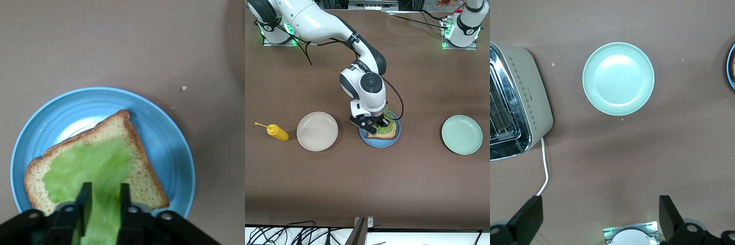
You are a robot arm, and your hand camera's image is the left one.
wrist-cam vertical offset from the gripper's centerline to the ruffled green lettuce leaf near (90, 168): 10 mm up
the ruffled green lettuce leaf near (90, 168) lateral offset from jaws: 18 mm to the left
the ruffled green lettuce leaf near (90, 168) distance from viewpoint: 201 mm
